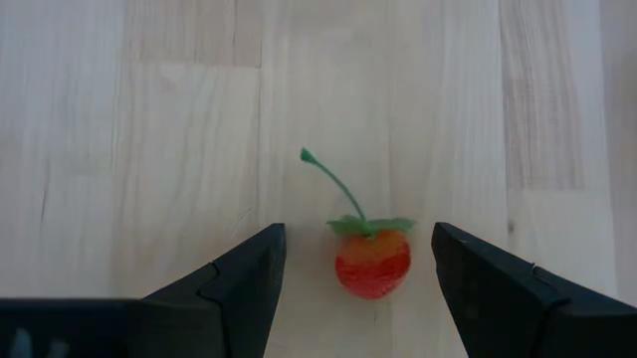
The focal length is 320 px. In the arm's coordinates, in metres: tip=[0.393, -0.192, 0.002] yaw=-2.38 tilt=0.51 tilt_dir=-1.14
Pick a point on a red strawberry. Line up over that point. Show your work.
Red strawberry: at (371, 263)
Spot straight below the gripper: (351, 237)
Gap right in the picture ≈ 0.003 m
Gap up in the picture ≈ -0.007 m
Picture right, in the arm's axes = (cos(yaw), sin(yaw)) = (cos(-2.38), sin(-2.38)) = (-0.724, -0.690)
Picture up, in the arm's axes = (-sin(yaw), cos(yaw)) = (0.690, -0.724)
Move = gap right × picture right + gap up × picture up = 0.003 × (-0.724, -0.690) + (-0.007) × (0.690, -0.724) = (-0.007, 0.003) m
Goal = tip + move = (0.393, -0.192) + (-0.007, 0.003) = (0.386, -0.189) m
Distance to move = √((-0.007)² + 0.003²) = 0.008 m
Already lined up (within 0.02 m)? 0.008 < 0.02, so yes
